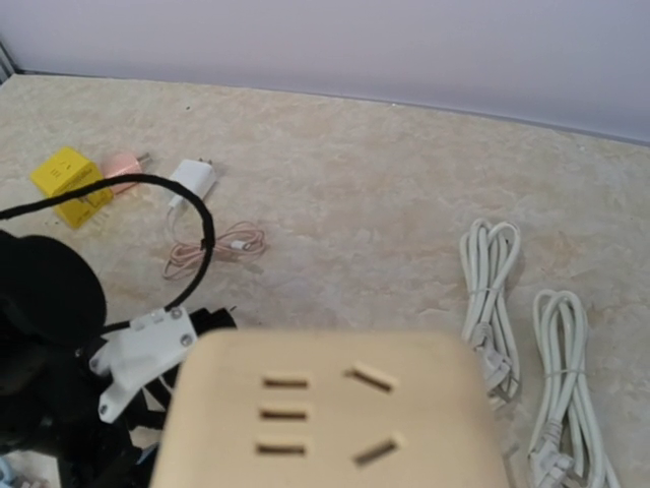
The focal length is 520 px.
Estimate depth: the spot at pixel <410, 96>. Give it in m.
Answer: The spot at pixel <410, 96> sits about 0.624 metres away.
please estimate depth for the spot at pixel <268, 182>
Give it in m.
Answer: The spot at pixel <268, 182> sits about 0.554 metres away.
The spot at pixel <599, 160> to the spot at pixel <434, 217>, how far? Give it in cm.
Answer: Best guess: 20.2 centimetres.
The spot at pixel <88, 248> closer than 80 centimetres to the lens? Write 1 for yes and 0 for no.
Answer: 1
